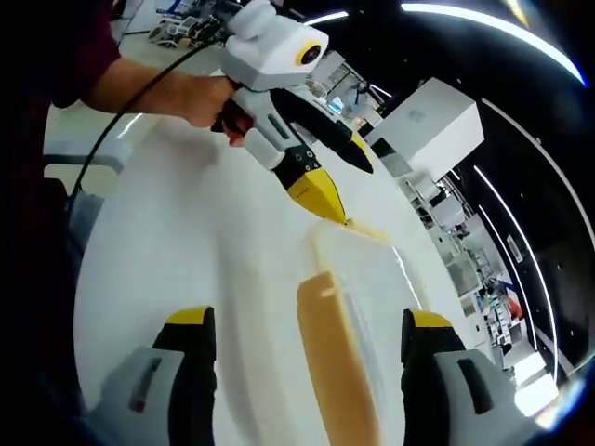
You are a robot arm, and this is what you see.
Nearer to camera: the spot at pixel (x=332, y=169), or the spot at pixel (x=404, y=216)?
spot at pixel (x=332, y=169)
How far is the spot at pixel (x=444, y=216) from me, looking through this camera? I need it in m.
2.14
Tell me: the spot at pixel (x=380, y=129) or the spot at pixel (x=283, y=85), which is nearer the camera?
spot at pixel (x=283, y=85)
